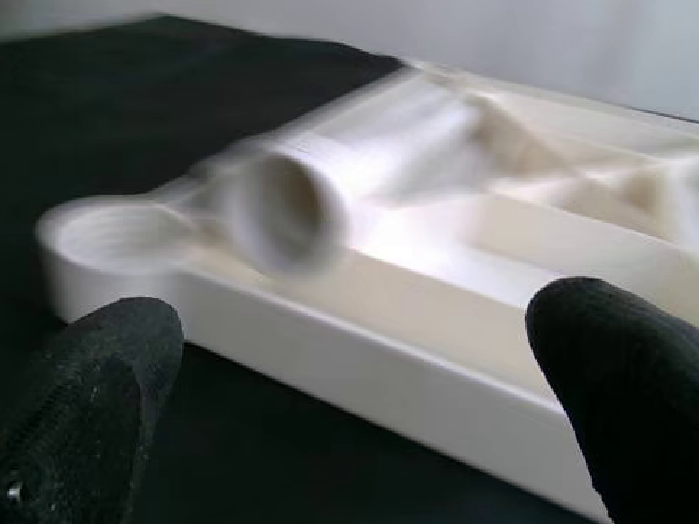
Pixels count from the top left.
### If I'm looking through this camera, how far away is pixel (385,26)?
Depth: 79.2 cm.

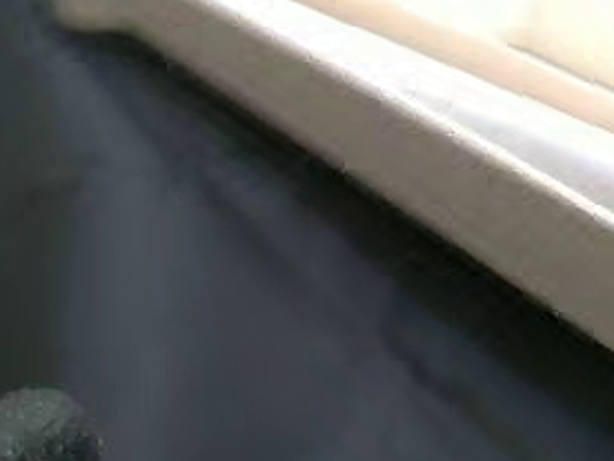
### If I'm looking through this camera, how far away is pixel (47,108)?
Depth: 36.4 cm.

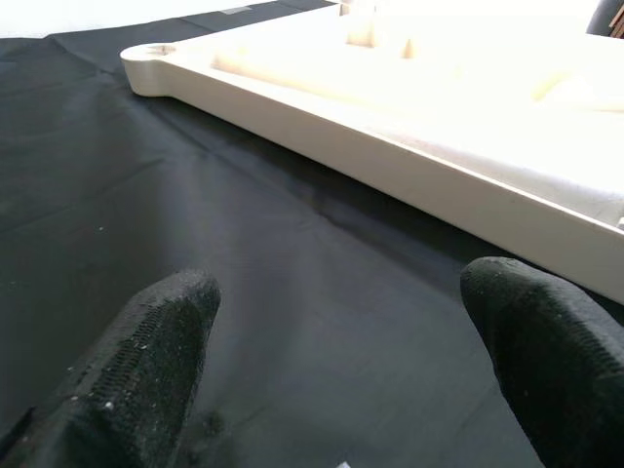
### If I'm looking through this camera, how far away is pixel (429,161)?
Depth: 22.5 cm.

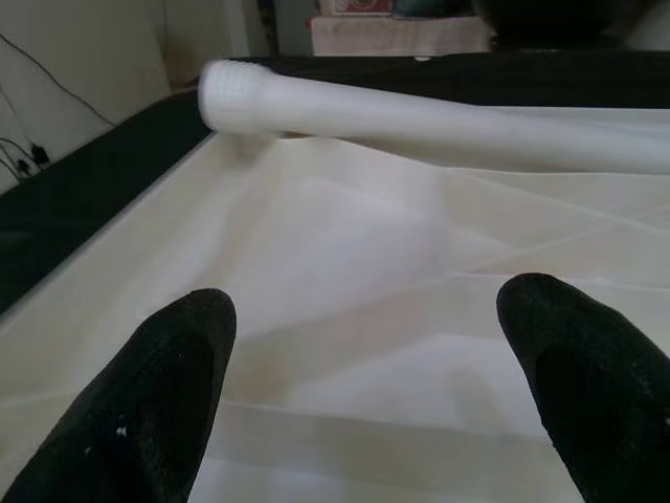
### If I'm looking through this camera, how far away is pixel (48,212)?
Depth: 25.2 cm.

